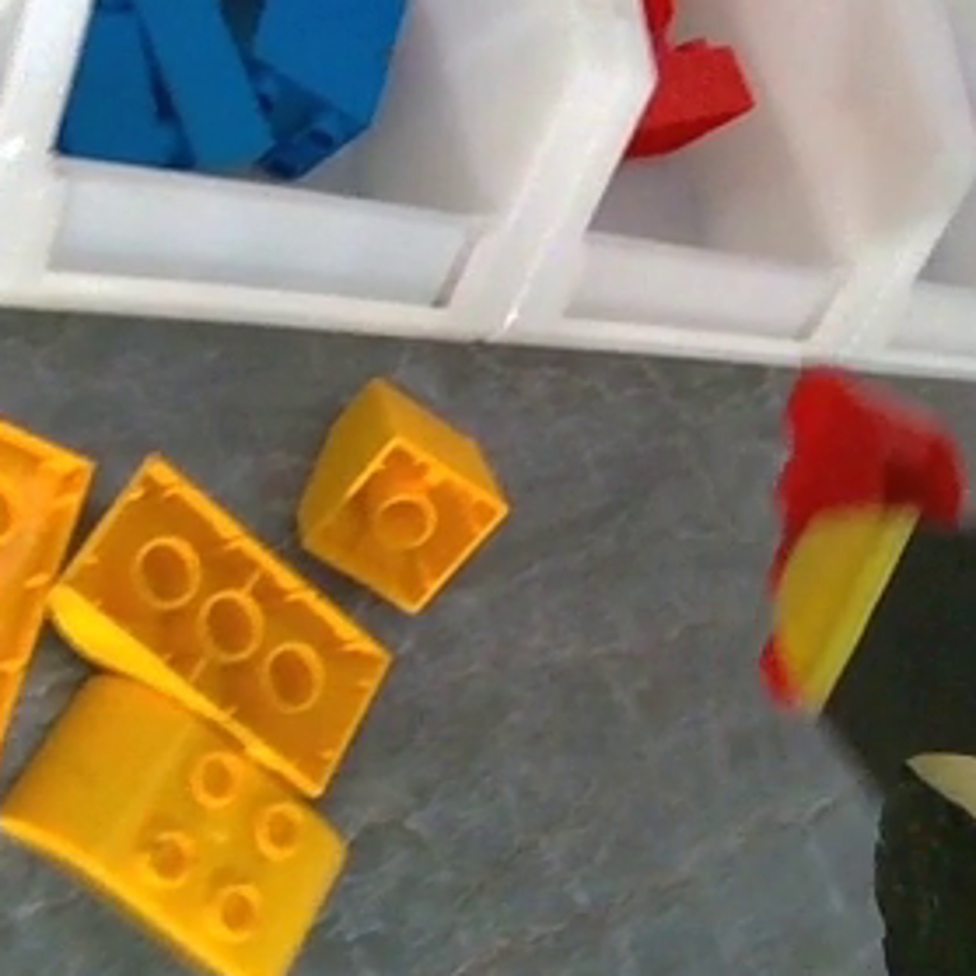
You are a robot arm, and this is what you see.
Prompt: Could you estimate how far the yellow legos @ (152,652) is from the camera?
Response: It's 0.251 meters away.

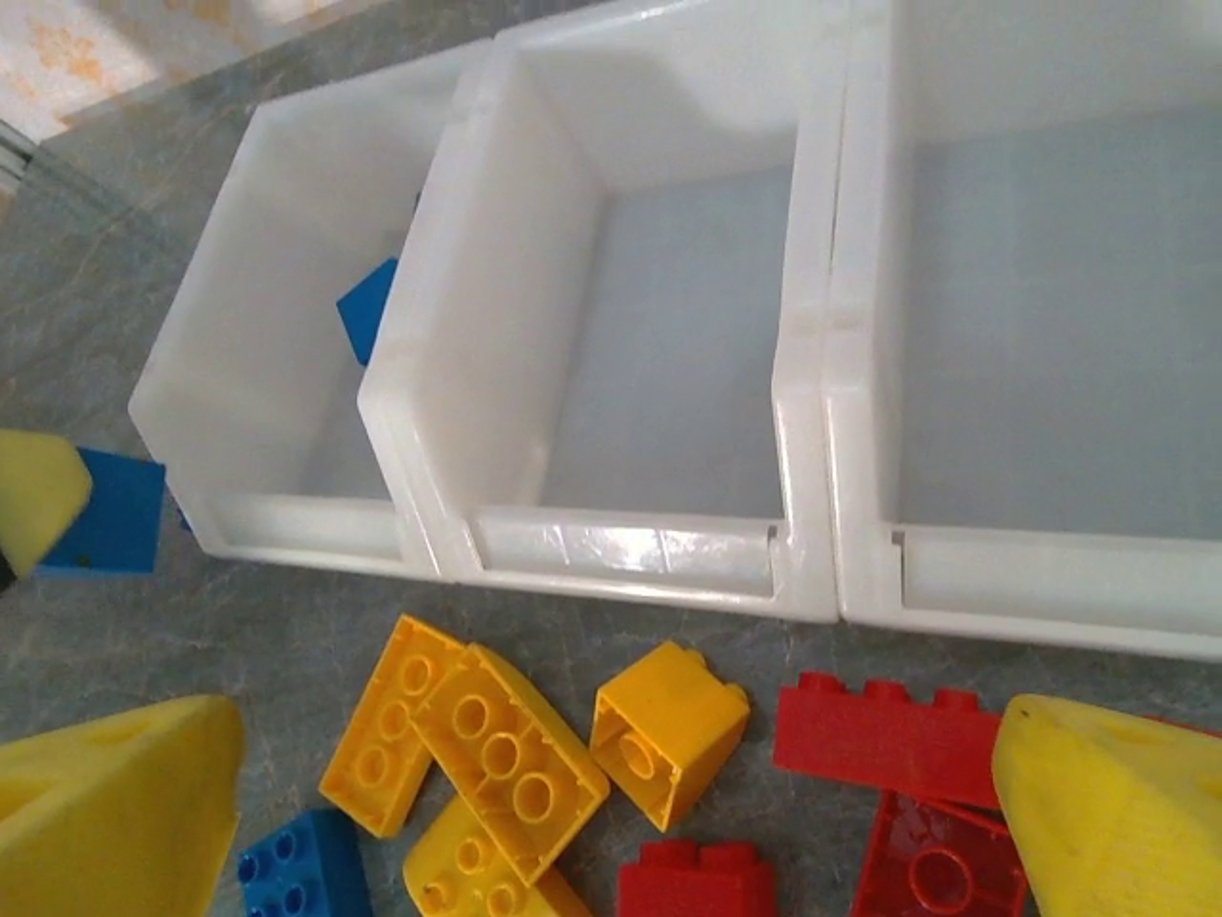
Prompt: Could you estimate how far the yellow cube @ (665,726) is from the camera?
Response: It's 0.195 meters away.

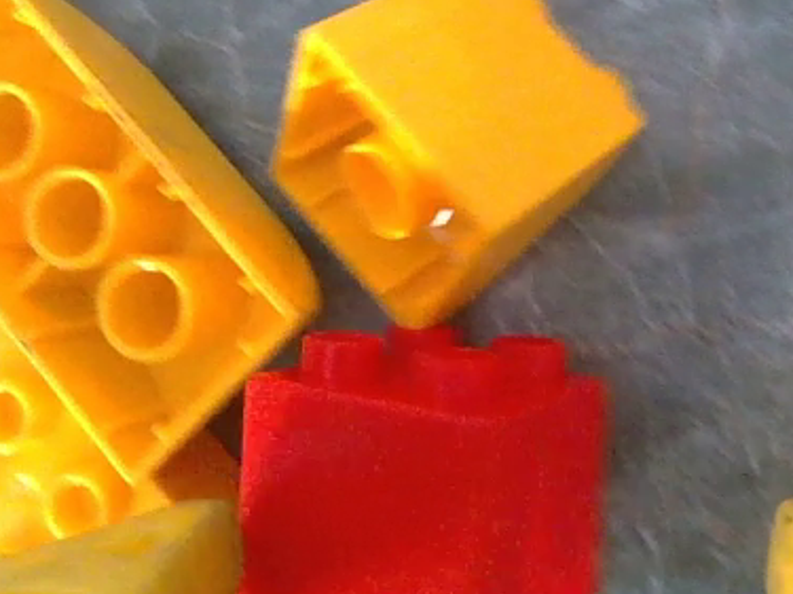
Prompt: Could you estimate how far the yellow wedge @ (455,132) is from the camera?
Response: It's 0.094 meters away.

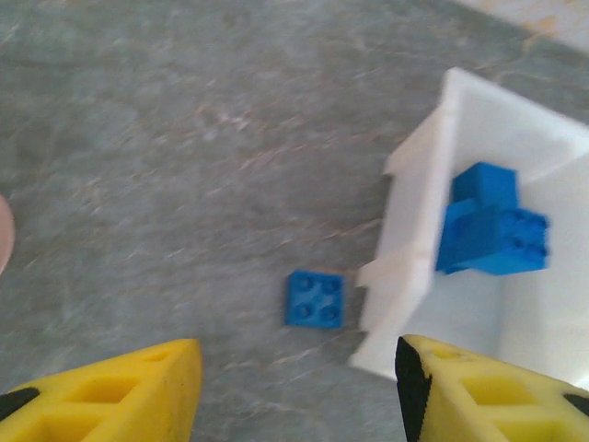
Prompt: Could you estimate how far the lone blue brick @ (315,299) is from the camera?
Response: It's 0.216 meters away.

